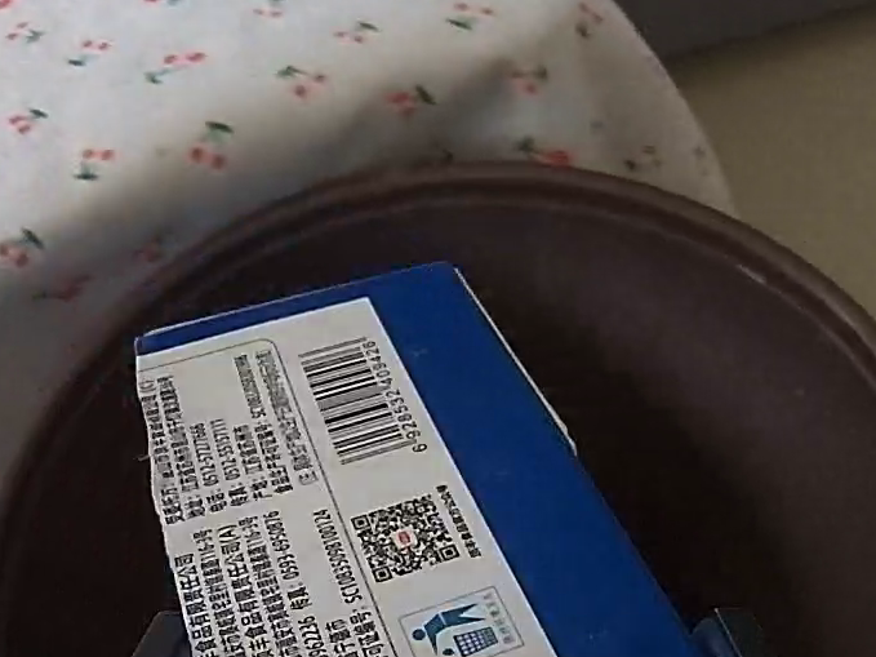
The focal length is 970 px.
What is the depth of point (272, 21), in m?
0.27
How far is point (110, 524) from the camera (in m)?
0.27
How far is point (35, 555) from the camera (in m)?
0.23
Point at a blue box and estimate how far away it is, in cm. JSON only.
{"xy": [435, 643], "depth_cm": 8.8}
